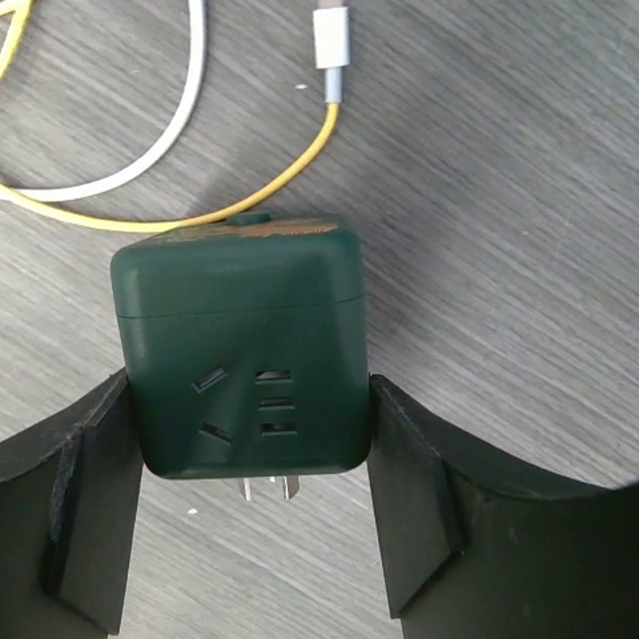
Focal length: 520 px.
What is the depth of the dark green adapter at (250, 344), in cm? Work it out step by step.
Real size: about 5.4 cm
Edge pixels: (125, 351), (365, 338)
Size in pixels = sqrt((365 - 125)^2 + (351 - 338)^2) = 240 px
Depth = focal length * real size / size in pixels = 520 * 5.4 / 240 = 11.7 cm
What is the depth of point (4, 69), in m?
0.15
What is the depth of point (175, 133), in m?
0.16
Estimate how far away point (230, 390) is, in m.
0.12
